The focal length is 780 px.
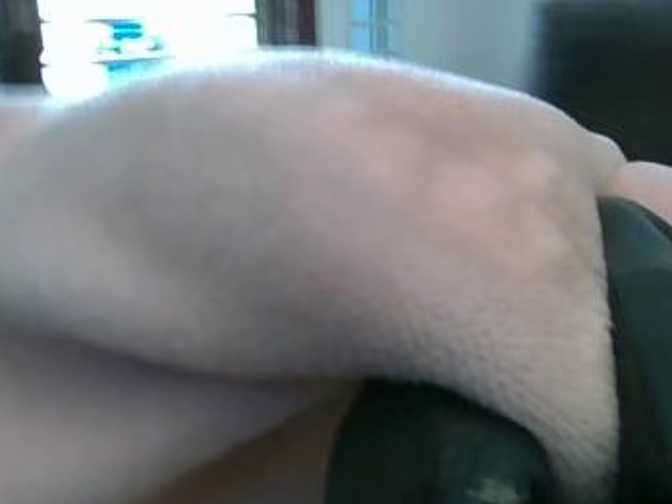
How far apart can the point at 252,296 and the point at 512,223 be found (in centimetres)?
2.2

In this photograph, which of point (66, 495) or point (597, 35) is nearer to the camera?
point (66, 495)

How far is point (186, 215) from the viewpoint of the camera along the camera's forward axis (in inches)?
2.54

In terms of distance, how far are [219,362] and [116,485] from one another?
0.68 inches

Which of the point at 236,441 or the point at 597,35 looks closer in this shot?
the point at 236,441

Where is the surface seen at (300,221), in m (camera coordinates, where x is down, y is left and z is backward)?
(-0.002, 0.003, -0.060)

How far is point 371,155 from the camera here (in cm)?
6.3

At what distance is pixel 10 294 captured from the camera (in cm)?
7.2

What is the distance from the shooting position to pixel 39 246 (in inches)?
2.83

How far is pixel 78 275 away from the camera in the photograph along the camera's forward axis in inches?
2.68

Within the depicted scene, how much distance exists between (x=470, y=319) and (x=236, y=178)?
22 millimetres

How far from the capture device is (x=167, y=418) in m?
0.068

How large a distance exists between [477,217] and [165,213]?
0.084ft

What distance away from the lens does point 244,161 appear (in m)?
0.064

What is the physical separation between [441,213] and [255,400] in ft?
0.072

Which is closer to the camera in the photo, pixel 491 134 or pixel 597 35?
pixel 491 134

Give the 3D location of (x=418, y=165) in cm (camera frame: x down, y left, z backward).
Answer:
(-0.7, -0.7, -6.4)

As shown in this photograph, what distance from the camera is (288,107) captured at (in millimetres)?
67

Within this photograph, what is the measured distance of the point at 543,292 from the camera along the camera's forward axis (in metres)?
0.059

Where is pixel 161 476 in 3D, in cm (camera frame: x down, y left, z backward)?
(2.0, 1.5, -7.1)

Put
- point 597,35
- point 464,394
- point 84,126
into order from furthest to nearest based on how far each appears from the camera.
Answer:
point 597,35, point 84,126, point 464,394

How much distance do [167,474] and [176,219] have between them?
0.023m

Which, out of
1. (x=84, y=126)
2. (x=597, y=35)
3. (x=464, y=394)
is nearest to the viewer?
(x=464, y=394)
